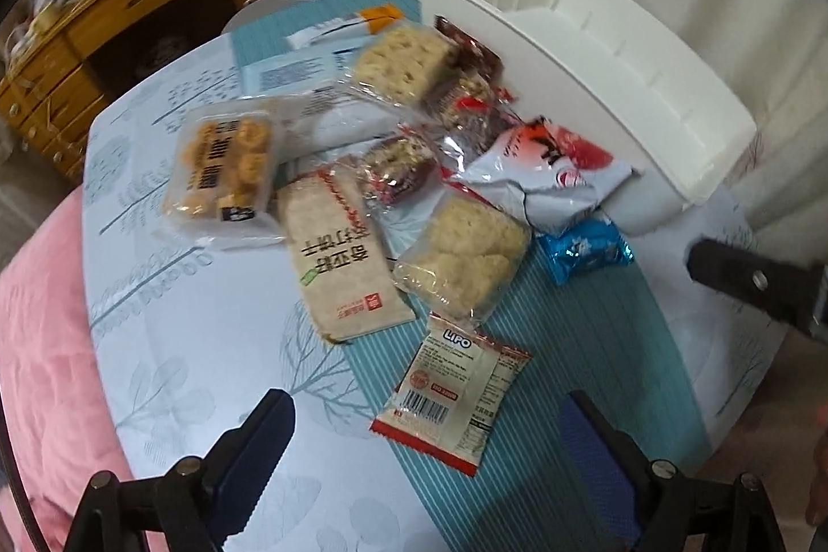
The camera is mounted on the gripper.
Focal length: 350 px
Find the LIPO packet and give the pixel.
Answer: column 453, row 386
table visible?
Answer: yep
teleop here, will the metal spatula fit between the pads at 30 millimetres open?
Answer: I can't answer that: there isn't a metal spatula in the photo.
